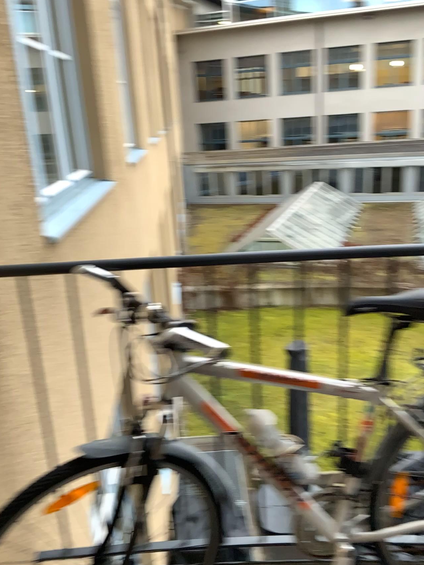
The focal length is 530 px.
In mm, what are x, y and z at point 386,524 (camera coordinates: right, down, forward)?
(481, 667, 1475)

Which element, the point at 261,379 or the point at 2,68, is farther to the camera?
the point at 2,68

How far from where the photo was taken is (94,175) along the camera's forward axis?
3.79 meters

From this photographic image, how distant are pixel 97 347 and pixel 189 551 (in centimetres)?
158

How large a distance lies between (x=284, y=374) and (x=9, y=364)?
90cm

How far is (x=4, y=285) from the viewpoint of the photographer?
1709 millimetres

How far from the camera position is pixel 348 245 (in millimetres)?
1948

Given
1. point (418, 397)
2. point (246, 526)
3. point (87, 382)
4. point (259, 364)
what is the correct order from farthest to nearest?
point (87, 382) → point (246, 526) → point (418, 397) → point (259, 364)

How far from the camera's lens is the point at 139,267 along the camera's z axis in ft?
4.69

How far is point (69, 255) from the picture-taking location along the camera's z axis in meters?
2.93

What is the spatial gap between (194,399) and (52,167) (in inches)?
117

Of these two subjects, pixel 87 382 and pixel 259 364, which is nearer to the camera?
pixel 259 364

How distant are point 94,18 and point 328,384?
317 cm

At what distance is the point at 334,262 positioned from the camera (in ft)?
4.77

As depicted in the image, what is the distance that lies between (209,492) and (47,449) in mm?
675

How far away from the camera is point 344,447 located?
1402 millimetres

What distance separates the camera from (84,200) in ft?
9.99

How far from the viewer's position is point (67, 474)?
1219mm

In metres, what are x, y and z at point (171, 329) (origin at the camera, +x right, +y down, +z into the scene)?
(-0.08, 0.09, 1.05)

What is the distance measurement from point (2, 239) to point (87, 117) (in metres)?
2.23

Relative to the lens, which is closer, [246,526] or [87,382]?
[246,526]

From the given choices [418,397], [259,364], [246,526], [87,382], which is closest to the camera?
[259,364]

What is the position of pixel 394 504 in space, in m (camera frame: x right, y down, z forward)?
(0.52, 0.64, 1.53)
